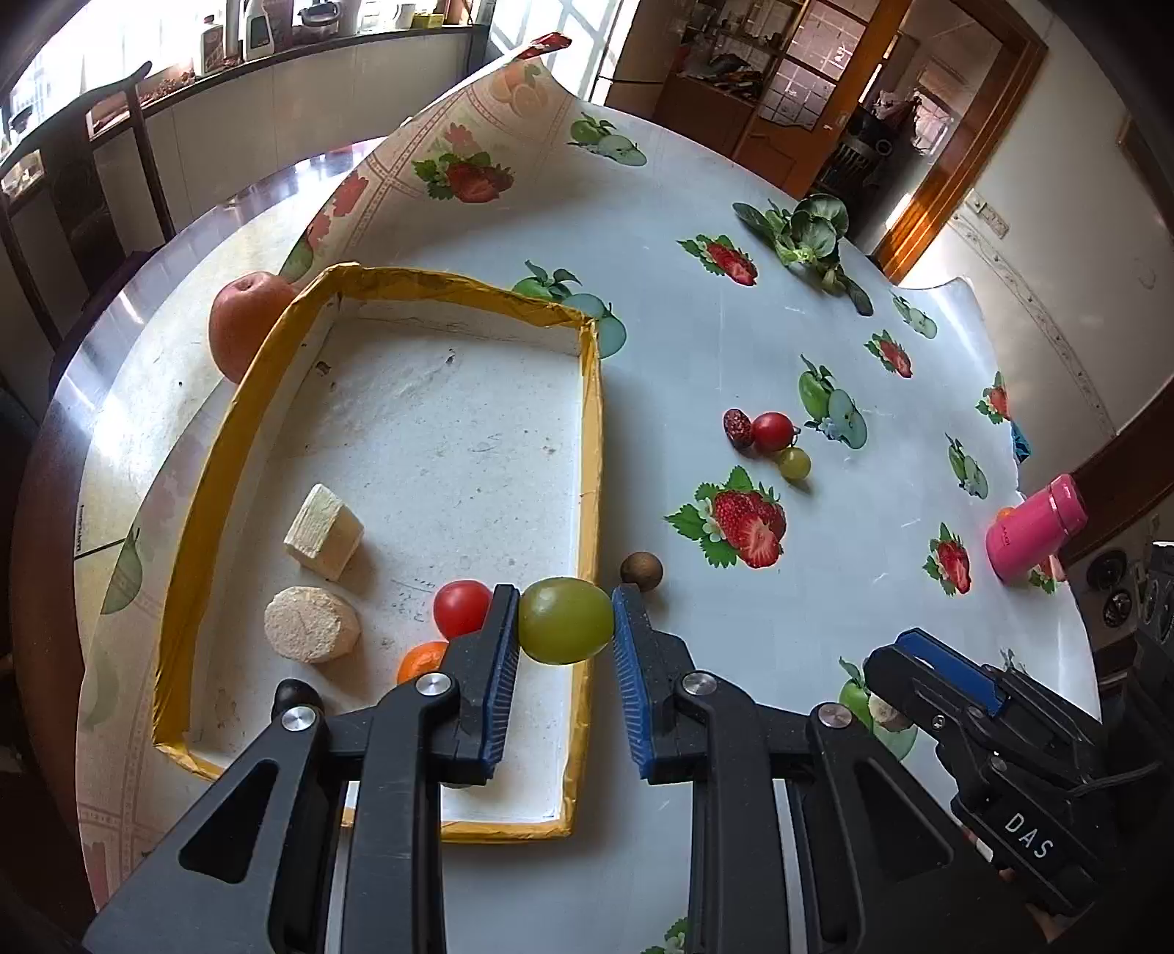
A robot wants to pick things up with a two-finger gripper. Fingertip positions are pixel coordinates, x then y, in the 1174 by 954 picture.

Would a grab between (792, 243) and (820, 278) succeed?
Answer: Yes

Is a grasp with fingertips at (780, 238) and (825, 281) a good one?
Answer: Yes

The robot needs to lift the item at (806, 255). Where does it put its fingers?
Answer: [[793, 246], [818, 274]]

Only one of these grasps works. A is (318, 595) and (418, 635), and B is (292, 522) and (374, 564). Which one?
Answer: B

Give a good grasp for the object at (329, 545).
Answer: [[266, 550], [395, 556]]

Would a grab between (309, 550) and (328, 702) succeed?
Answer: No

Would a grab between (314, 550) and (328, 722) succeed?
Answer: No

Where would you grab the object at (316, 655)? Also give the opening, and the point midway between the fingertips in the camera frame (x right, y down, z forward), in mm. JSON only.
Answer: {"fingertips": [[299, 581], [337, 682]], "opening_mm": 52, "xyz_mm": [-116, 69, 179]}

